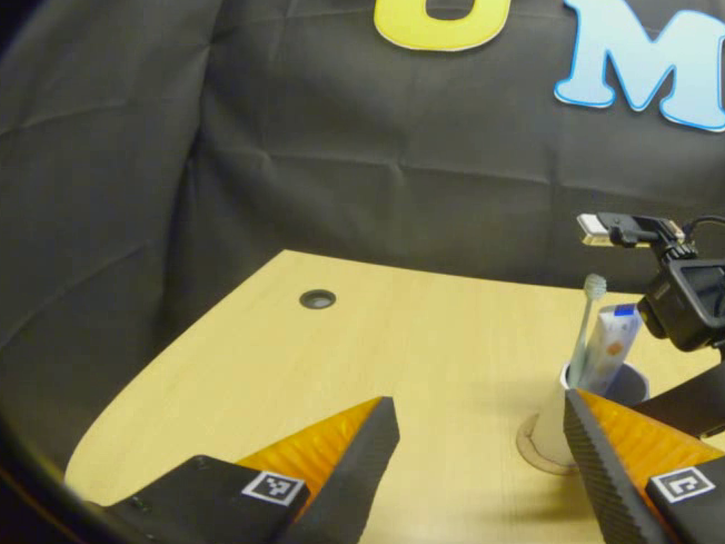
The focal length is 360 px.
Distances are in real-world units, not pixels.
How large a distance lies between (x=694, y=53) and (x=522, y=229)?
2.160ft

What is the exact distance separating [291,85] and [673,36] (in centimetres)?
94.1

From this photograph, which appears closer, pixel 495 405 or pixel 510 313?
pixel 495 405

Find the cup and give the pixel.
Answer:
(633, 378)

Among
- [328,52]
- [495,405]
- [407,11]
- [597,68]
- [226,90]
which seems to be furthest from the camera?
[226,90]

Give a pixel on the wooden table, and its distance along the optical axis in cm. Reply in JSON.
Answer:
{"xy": [394, 352], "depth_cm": 47.7}

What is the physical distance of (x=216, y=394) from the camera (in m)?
0.402

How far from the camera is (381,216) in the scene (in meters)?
0.832

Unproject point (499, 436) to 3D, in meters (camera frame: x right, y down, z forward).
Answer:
(0.130, 0.206, 0.325)

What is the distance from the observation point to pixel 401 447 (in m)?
0.330

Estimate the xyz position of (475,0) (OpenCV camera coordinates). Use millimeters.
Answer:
(194, -709, 566)

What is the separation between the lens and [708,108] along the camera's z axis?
0.413 m

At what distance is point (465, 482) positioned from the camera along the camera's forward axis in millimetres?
279

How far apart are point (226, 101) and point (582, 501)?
1.183 m

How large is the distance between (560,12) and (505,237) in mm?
626

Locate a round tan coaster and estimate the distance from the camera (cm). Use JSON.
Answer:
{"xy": [536, 448], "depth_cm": 29.8}

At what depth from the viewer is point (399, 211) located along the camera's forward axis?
0.812 meters

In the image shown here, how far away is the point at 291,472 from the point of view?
0.096m

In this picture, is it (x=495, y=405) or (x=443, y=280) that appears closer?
(x=495, y=405)

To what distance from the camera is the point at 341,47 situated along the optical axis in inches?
27.76
